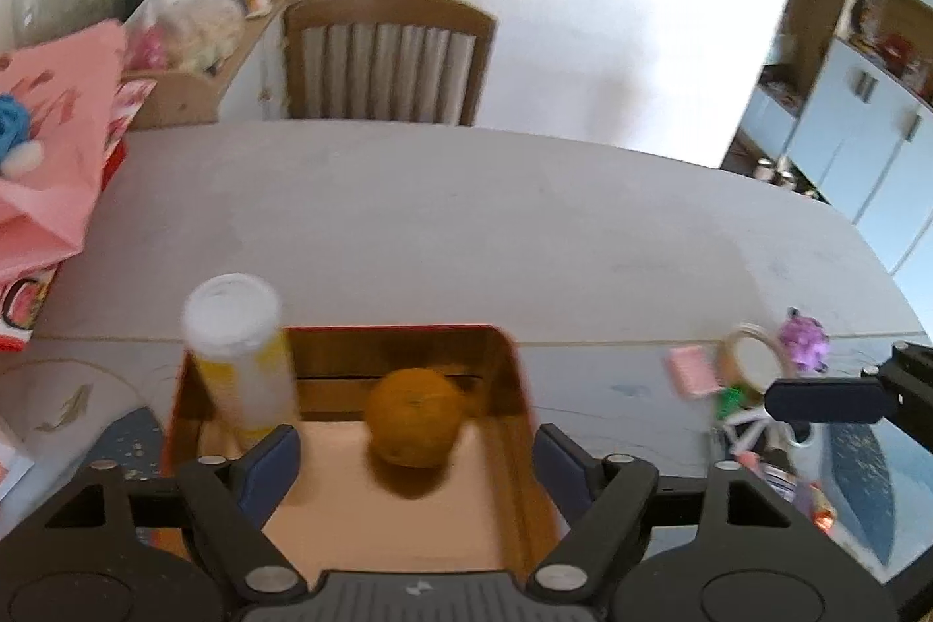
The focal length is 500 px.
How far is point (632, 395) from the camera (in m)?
0.33
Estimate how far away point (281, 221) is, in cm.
41.0
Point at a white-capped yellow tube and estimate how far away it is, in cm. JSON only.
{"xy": [242, 358], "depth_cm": 19.8}
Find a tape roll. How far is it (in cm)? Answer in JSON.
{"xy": [753, 358], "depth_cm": 33.7}
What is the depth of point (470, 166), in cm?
48.9
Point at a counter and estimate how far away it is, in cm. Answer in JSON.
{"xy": [489, 219], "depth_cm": 43.6}
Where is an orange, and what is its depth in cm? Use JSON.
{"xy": [415, 427], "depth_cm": 23.8}
